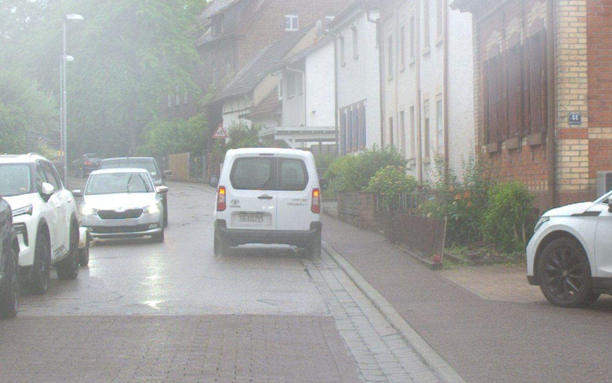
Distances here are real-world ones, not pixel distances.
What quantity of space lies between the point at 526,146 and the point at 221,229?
17.8ft

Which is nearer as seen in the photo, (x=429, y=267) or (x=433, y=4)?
(x=429, y=267)

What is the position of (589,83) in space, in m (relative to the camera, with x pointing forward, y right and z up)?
(23.82, 3.98, 1.51)

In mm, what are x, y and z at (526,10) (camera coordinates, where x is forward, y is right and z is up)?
(28552, 3723, 3044)

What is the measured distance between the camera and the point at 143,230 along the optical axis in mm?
32019

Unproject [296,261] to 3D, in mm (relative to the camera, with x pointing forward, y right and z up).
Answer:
(27418, -158, -1126)

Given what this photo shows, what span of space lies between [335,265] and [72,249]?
20.9 ft

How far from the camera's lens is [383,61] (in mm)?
59847

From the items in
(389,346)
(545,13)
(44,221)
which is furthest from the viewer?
(545,13)

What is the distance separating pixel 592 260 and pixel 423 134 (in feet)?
94.4

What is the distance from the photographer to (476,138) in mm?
36583

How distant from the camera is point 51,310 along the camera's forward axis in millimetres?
18111

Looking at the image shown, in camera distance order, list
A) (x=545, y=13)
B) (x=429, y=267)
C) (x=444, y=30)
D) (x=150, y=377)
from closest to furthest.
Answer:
(x=150, y=377) → (x=429, y=267) → (x=545, y=13) → (x=444, y=30)

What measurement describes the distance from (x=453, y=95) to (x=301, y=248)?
12.1 metres

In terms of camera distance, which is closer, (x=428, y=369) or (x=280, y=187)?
(x=428, y=369)

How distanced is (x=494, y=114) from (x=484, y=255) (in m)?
7.11

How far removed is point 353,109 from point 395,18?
14.1m

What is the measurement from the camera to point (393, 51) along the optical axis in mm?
59931

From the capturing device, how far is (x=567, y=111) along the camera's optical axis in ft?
79.2

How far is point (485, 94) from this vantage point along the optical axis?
120 feet

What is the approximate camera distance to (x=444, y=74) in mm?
40766

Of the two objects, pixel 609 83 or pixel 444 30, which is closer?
pixel 609 83

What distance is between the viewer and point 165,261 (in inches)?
1066
